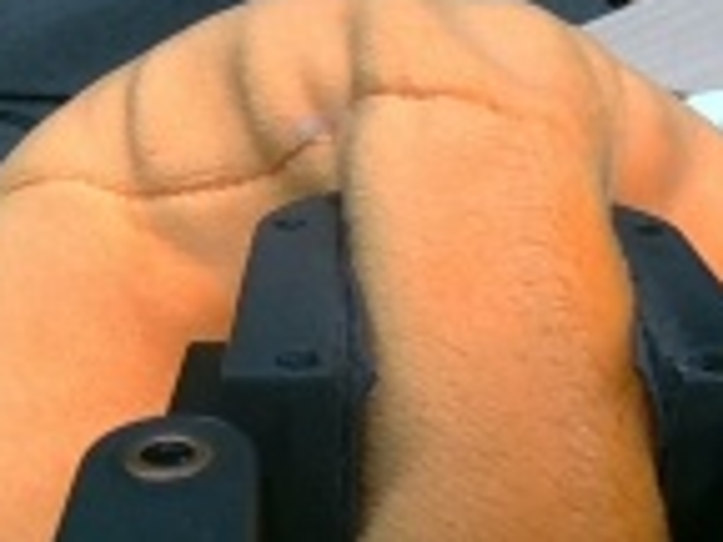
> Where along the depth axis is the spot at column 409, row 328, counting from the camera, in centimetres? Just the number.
9
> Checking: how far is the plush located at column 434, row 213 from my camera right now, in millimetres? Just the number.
96
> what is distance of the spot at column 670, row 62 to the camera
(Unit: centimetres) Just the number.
56
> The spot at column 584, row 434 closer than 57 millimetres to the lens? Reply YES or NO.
NO
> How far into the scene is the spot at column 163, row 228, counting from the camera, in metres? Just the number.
0.13
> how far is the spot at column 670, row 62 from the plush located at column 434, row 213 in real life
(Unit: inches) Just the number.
20
